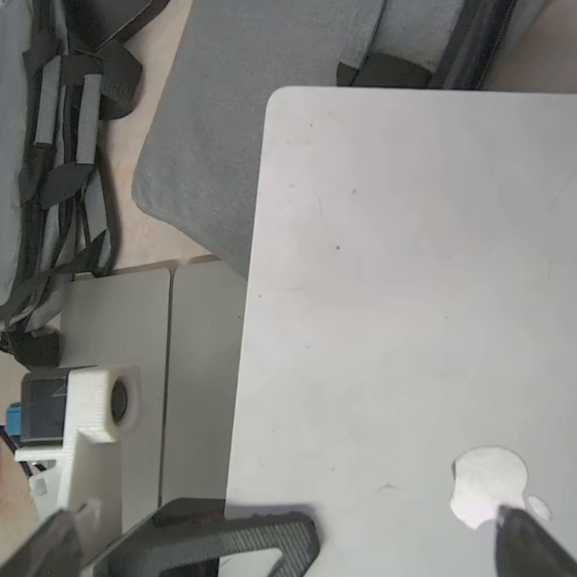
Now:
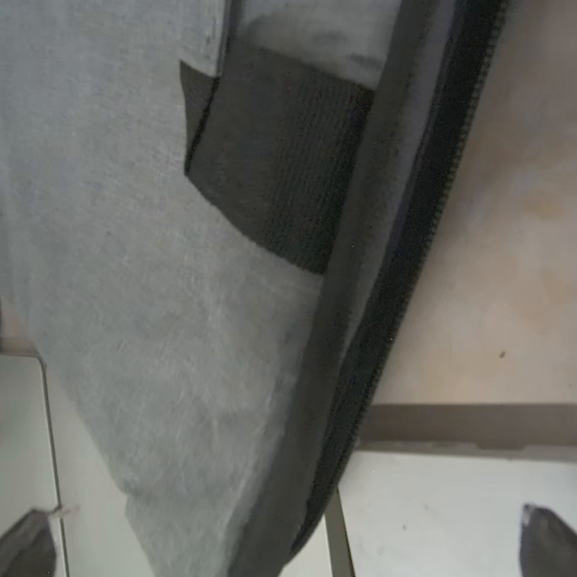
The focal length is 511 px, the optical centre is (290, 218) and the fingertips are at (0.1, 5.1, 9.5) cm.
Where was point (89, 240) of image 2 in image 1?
[255, 166]
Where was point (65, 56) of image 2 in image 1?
[254, 67]
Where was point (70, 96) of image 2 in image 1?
[253, 89]
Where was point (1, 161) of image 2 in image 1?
[183, 130]
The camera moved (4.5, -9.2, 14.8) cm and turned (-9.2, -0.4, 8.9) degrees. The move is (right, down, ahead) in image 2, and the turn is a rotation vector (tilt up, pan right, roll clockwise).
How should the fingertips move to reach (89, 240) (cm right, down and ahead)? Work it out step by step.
Match in image 1: (255, 166)
Lens distortion: small
Corrected for the turn = (255, 166) rotated by (9.2, 0.4, -8.9) degrees = (243, 87)
Shift in x = 243 − 89 = 154 px
Pixels from centre = 243 − 290 = -47 px
Depth = (focal length × move right − pixels from centre × move ahead) / shift = (511 × 4.5 − (-47) × 14.8) / 154 = (2299.5 − (-695.6)) / 154 = 2995.1 / 154 = 19.4 cm
Right of the camera = (x − centre x) × depth / focal length = (89 − 290) × 19.4 / 511 = -7.6 cm
Down from the camera = (y − centre y) × depth / focal length = (240 − 218) × 19.4 / 511 = 0.8 cm
Offset = (right, down, depth) − fingertips = (-7.6, 0.8, 19.4) − (0.1, 5.1, 9.5) = (-7.7, -4.3, 9.9) cm
If I closed now, would that point be between the fingertips? no
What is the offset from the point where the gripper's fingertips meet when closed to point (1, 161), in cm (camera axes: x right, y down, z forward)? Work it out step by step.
Match in image 1: (183, 130)
Lens distortion: small
Corrected for the turn = (183, 130) rotated by (9.2, 0.4, -8.9) degrees = (163, 61)
Shift in x = 163 − 1 = 162 px
Pixels from centre = 163 − 290 = -127 px
Depth = (focal length × move right − pixels from centre × move ahead) / shift = (511 × 4.5 − (-127) × 14.8) / 162 = (2299.5 − (-1879.6)) / 162 = 4179.1 / 162 = 25.8 cm
Right of the camera ≈ -14.6 cm
Down from the camera ≈ -2.7 cm
Offset = (right, down, depth) − fingertips = (-14.6, -2.7, 25.8) − (0.1, 5.1, 9.5) = (-14.7, -7.8, 16.3) cm
If I closed now, would that point be between the fingertips? no
